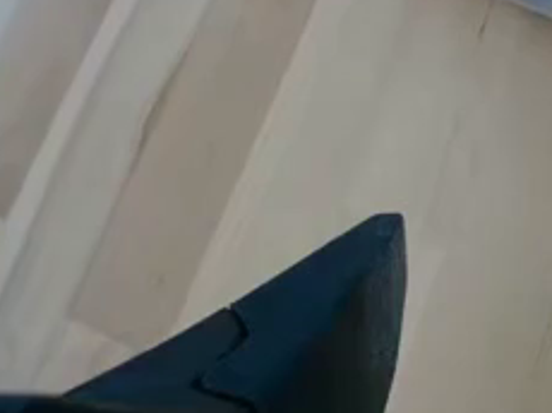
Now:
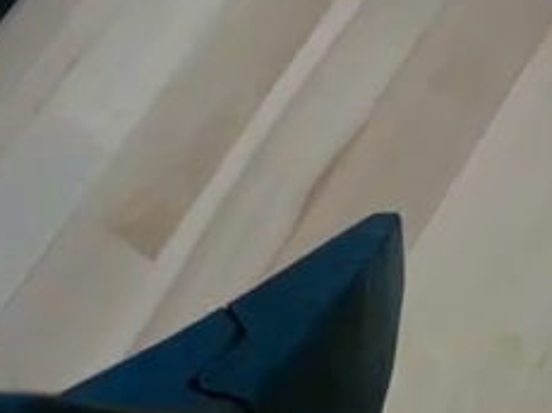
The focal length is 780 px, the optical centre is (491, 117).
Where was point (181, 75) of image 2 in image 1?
[5, 38]
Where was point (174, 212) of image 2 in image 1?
[18, 168]
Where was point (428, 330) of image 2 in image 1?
[275, 225]
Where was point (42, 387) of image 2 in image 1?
out of view
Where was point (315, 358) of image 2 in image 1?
on the gripper
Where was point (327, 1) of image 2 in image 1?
out of view
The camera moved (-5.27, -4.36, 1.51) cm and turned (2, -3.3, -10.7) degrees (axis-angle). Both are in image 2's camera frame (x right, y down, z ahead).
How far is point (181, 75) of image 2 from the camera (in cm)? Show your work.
Same point in image 1: (5, 38)
Lens distortion: too large to triangulate
Estimated depth ≈ 35.5 cm
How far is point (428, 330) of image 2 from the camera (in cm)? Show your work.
Same point in image 1: (275, 225)
Lens distortion: small
With the camera's turn undone = (275, 225) rotated by (-2, 3.3, 10.7) degrees = (303, 213)
Parallax in x = 303 - 428 = -125 px
Pixels from centre = 303 - 491 = -188 px
Depth = (focal length × move right - pixels from centre × move ahead) / parallax = (780 × (-5.27) - (-188) × 1.51) / (-125) = (-4110.6 - (-283.88)) / (-125) = -3826.72 / (-125) = 30.6 cm
